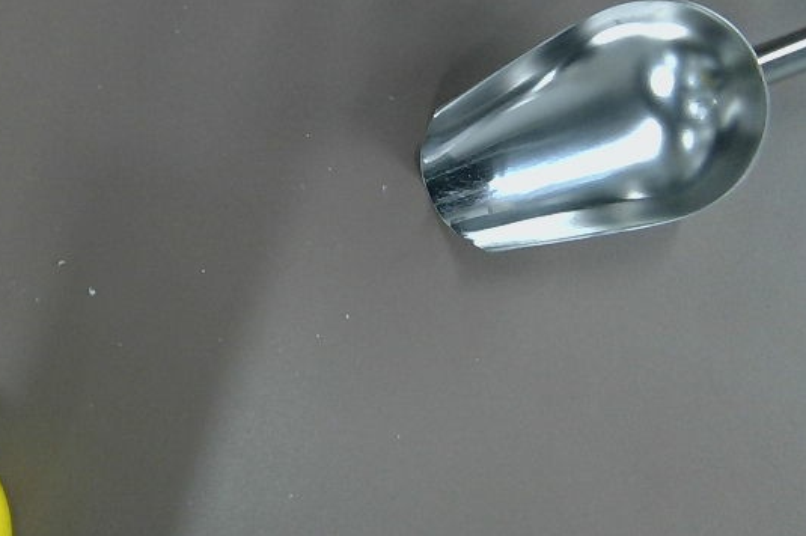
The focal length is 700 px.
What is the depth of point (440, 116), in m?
0.326
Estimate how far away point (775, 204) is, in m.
0.338
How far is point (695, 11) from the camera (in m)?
0.319
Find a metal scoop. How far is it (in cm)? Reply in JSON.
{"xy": [604, 127], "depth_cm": 31.6}
